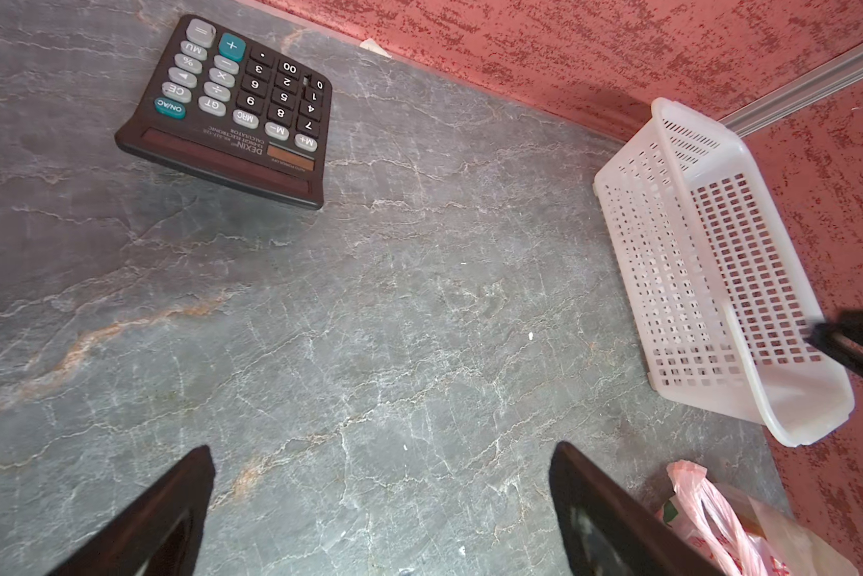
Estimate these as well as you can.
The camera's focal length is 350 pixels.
**Question:** If a tool sits on the left side of the black calculator in the camera's view and pushes it sideways, will the black calculator move away from the gripper?
**Answer:** No.

**Question:** Was the camera aimed too far right to have the black calculator centred?
**Answer:** Yes.

